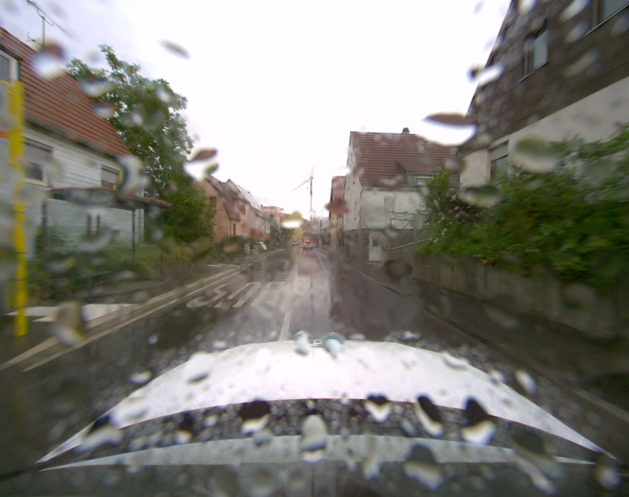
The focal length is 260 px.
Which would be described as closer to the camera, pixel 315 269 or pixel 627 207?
pixel 627 207

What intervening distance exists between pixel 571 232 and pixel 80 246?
428 inches

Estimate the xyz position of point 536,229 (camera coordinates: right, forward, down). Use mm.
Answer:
(3865, 4416, -335)

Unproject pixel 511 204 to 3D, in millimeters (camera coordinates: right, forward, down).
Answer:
(4129, 5321, -916)

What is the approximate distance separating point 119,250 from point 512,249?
11666 millimetres

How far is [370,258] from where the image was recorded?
18.2 m

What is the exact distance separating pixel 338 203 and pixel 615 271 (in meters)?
29.8

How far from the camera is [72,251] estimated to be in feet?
19.7

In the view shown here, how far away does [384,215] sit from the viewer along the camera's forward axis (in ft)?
53.9

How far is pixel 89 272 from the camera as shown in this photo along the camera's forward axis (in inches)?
235

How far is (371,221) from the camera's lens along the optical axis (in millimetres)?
17781

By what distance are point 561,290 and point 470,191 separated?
181 inches

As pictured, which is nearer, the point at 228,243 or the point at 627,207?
the point at 627,207

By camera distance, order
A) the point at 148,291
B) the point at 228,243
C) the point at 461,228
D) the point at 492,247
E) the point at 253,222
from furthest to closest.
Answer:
the point at 253,222, the point at 228,243, the point at 461,228, the point at 148,291, the point at 492,247

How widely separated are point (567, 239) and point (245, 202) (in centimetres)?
3480

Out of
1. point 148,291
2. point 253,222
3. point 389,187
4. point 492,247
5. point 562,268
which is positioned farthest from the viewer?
point 253,222

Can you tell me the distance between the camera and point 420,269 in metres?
9.05

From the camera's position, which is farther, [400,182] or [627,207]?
[400,182]

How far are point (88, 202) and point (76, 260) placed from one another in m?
1.86

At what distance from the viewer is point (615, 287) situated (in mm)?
3395

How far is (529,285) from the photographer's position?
4711 mm

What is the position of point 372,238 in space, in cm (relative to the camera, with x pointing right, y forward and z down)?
(414, 1819, -71)

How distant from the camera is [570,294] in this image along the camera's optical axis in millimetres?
3970
